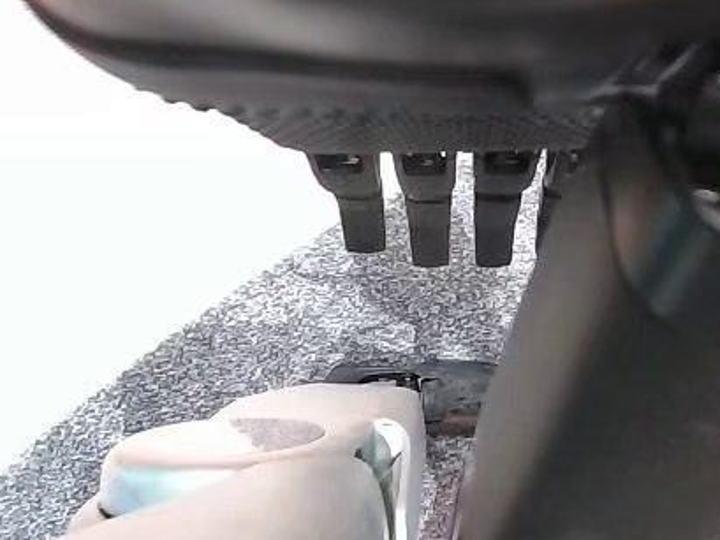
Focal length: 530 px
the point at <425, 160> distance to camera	16cm
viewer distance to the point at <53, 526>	51cm
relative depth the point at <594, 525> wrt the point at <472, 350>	-44cm
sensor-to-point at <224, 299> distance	53cm
